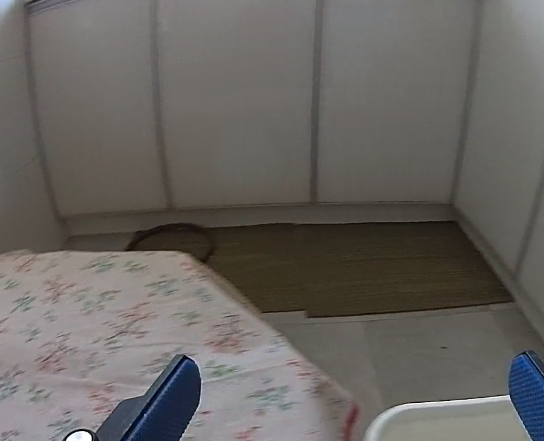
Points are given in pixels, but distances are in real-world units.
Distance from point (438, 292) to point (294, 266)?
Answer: About 35.0 centimeters
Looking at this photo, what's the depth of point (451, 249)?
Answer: About 95.6 centimeters
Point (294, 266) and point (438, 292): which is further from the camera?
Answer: Point (294, 266)
